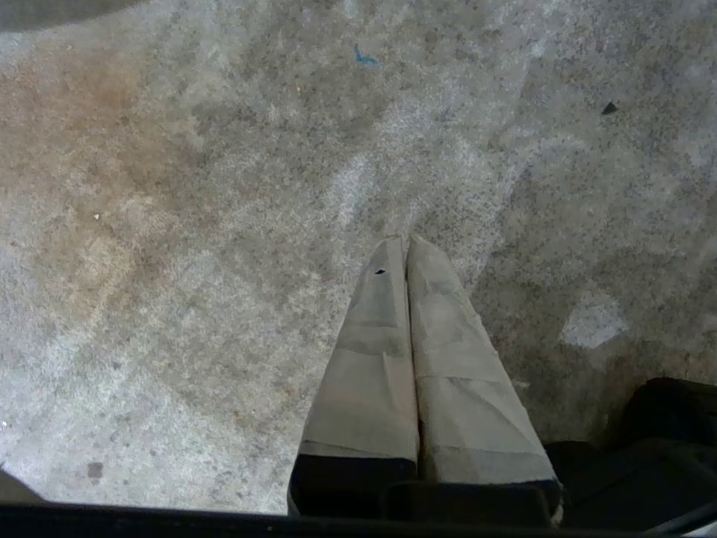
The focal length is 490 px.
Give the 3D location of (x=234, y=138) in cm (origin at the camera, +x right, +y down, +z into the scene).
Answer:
(-12.3, -12.8, 47.6)

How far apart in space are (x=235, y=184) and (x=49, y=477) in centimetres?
41.3

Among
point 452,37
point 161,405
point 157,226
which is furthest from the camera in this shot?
point 161,405

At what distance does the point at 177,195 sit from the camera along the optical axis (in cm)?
48.7

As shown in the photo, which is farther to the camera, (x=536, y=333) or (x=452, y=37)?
(x=536, y=333)

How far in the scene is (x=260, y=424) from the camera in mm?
538

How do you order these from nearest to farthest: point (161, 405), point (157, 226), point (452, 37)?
point (452, 37) → point (157, 226) → point (161, 405)

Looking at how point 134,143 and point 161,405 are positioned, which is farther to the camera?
point 161,405

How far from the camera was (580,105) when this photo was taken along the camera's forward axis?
0.465m

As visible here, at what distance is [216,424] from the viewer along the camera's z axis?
53.8 centimetres

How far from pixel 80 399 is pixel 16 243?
18.2cm

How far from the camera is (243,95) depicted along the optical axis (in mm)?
468

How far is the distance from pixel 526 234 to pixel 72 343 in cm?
49.7

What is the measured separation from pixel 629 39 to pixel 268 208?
1.241 ft

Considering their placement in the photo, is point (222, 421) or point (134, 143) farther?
point (222, 421)

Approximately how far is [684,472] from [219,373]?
1.389 ft

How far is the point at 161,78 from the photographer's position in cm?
46.5

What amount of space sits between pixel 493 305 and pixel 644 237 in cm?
16.6

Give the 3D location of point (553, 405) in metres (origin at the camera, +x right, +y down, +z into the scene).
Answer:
(0.215, 0.151, 0.531)

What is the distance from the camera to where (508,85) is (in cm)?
46.3

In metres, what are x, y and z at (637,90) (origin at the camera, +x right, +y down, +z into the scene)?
(0.266, -0.171, 0.461)

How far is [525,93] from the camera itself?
1.522 feet

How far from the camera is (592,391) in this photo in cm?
52.6
